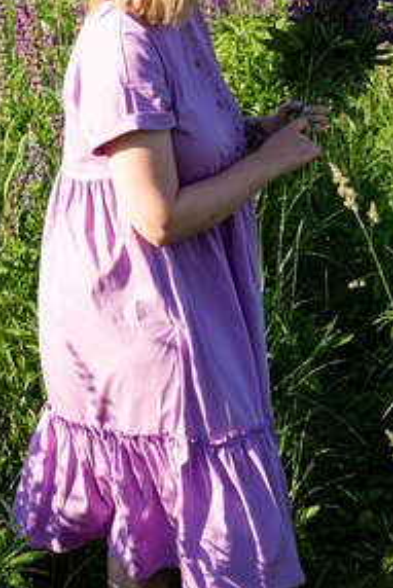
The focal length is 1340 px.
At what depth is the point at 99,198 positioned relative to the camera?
239 cm

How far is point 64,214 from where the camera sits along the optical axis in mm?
2478

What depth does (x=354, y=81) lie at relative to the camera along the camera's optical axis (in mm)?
2916

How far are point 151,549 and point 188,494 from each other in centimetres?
18

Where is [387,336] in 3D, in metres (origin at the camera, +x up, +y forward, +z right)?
(-0.12, 3.74, 0.53)

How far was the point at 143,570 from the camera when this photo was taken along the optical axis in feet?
8.43

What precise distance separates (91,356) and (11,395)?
25.0 inches

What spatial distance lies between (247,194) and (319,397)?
3.91ft

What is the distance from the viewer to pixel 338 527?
3.28 meters

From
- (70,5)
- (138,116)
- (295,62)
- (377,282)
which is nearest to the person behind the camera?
(138,116)

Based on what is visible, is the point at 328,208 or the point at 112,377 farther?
the point at 328,208

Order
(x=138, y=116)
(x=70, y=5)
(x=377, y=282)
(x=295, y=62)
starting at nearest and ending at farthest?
(x=138, y=116) → (x=295, y=62) → (x=377, y=282) → (x=70, y=5)

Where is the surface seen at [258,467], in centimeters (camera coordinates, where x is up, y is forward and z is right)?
(-32, 246, 11)

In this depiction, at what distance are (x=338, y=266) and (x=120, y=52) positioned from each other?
1712 millimetres

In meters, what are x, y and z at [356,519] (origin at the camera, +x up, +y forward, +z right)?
(-0.55, 3.31, 0.39)

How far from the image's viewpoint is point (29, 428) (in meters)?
3.03

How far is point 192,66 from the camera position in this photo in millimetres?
2371

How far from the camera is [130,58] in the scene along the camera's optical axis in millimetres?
2247

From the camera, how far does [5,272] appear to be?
3095mm

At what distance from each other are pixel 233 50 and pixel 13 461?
1.94m

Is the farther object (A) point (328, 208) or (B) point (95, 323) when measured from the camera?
(A) point (328, 208)

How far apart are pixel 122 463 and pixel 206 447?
0.56ft
